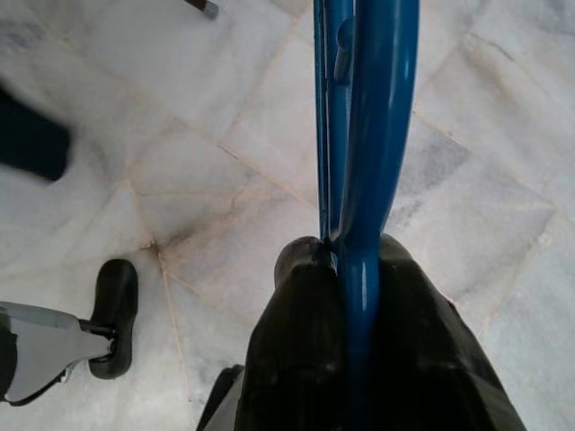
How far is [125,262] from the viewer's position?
2.008 ft

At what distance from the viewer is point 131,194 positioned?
0.646 meters

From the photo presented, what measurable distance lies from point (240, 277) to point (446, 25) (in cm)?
61.4

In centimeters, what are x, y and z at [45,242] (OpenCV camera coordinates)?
(-42.6, 6.1, 63.3)

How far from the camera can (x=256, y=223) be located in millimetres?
640

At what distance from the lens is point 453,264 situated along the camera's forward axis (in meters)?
0.639

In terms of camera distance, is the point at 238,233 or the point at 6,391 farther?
the point at 238,233

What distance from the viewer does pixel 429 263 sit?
0.638 meters

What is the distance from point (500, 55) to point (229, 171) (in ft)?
1.839

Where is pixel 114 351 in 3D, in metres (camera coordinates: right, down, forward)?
(-0.265, 0.219, 0.551)

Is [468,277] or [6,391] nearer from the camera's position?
[6,391]

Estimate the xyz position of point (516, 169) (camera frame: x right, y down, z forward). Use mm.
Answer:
(417, -71, 665)

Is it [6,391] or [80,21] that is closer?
[6,391]

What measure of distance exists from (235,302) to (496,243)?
0.470m

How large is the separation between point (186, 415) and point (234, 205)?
357 millimetres

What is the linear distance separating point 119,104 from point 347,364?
0.720 meters

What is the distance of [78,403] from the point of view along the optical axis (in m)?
0.598

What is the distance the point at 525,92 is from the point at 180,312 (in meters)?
0.749

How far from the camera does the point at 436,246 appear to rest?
0.643 m

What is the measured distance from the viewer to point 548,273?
0.639m

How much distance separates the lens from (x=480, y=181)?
0.660 meters
